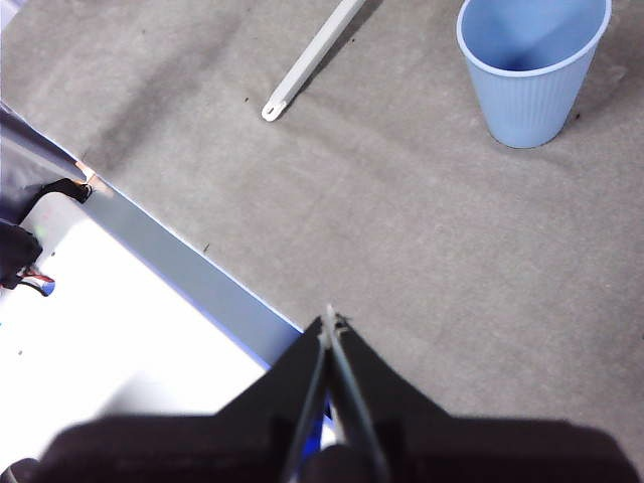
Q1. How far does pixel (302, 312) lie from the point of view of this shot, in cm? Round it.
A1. 38 cm.

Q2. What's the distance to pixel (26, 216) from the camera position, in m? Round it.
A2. 0.54 m.

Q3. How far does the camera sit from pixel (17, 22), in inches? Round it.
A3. 27 in.

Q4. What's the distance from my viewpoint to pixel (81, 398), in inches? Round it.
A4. 17 in.

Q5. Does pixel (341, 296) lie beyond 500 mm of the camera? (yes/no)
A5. No.

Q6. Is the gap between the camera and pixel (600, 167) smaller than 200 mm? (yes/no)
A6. No.

